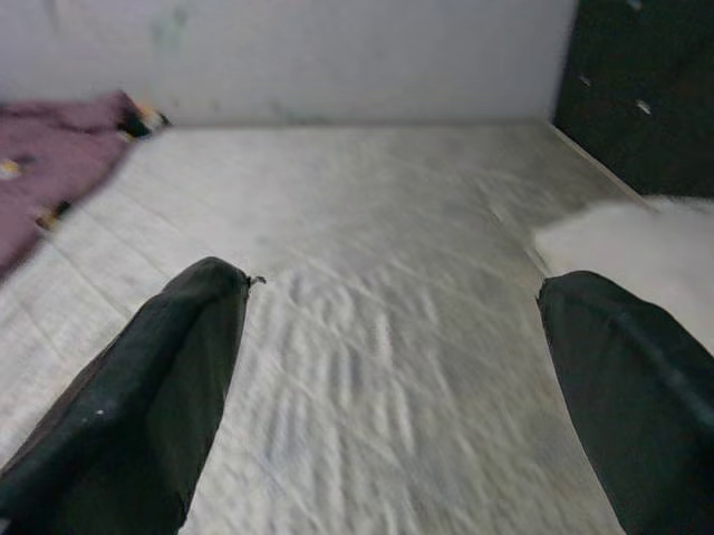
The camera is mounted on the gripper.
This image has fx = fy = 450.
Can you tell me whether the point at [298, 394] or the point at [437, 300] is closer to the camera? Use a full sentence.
Out of the point at [298, 394] and the point at [437, 300], closest to the camera is the point at [298, 394].
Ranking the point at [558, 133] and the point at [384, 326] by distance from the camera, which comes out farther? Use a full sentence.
Of the point at [558, 133] and the point at [384, 326], the more remote from the camera is the point at [558, 133].
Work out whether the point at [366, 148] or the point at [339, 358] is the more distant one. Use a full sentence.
Given the point at [366, 148] and the point at [339, 358], the farther one from the lens is the point at [366, 148].
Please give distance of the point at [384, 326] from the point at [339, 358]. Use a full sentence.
The Euclidean distance from the point at [384, 326] to the point at [339, 358] measures 8.9 cm.
